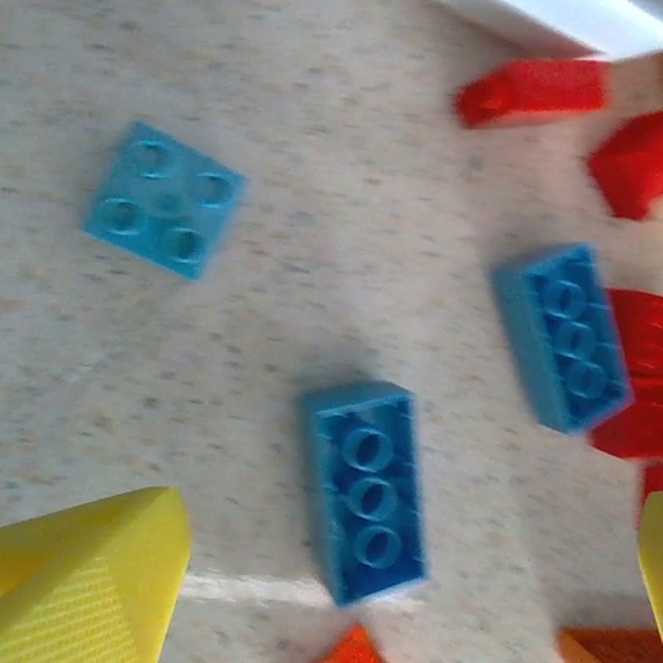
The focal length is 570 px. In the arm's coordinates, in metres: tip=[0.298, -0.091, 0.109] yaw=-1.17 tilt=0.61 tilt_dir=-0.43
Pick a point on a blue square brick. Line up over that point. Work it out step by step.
Blue square brick: pixel (165, 219)
Going straight down, the gripper lands at: (271, 396)
Error right in the image ≈ -0.032 m
Error up in the image ≈ 0.054 m
Image right, in the arm's axes = (cos(yaw), sin(yaw)) = (cos(-1.17), sin(-1.17)) = (0.390, -0.921)
Image up, in the arm's axes = (-sin(yaw), cos(yaw)) = (0.921, 0.390)
Move = error right × image right + error up × image up = -0.032 × (0.390, -0.921) + 0.054 × (0.921, 0.390) = (0.037, 0.051) m
Target = tip + move = (0.298, -0.091) + (0.037, 0.051) = (0.335, -0.040) m
Distance to move = √(0.037² + 0.051²) = 0.063 m
Lined up to begin with (within 0.02 m)? 0.063 ≥ 0.02, so no
